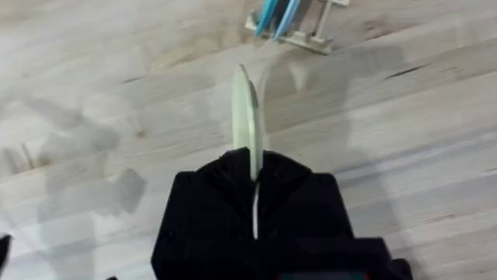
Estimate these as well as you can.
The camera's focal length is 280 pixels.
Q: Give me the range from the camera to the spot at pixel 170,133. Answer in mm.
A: 447 mm from the camera.
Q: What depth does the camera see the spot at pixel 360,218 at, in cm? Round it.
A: Its depth is about 44 cm.
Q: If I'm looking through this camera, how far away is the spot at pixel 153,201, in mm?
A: About 465 mm.
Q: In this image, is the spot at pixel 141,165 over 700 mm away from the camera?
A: nope
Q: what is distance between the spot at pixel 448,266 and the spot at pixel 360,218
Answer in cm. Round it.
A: approx 15 cm
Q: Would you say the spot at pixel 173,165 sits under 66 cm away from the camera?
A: yep
